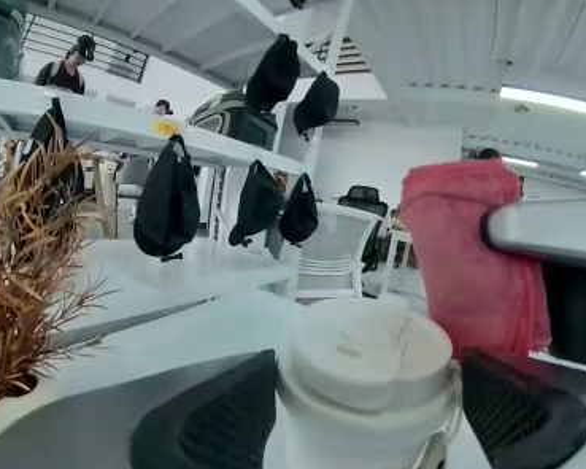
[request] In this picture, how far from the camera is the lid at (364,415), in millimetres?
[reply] 62 mm.
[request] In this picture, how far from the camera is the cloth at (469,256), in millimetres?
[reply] 104 mm.
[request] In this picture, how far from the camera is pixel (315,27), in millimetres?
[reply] 3454 mm.
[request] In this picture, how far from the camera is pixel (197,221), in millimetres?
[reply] 592 mm.
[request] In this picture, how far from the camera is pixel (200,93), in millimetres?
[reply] 4221 mm.
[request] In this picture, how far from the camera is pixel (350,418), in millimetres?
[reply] 62 mm.
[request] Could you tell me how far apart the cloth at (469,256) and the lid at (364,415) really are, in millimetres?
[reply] 96 mm.
